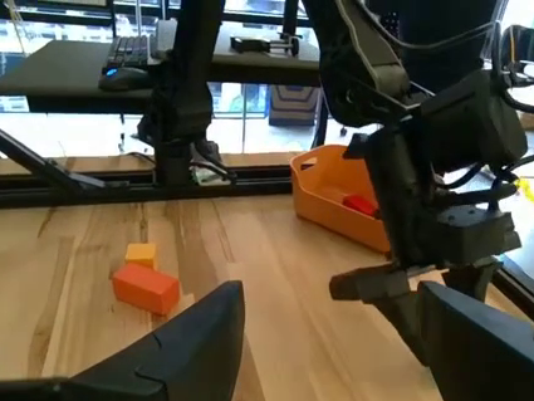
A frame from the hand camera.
- Please estimate the real-world length of the orange block seen at [145, 288], taking its longest visible dimension. Round it.
- About 7 cm.
